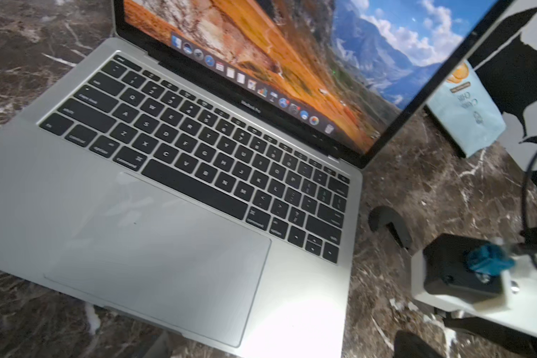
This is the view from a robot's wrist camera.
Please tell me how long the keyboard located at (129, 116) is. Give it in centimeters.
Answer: 27.2 cm
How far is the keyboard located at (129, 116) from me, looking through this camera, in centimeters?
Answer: 21.7 cm
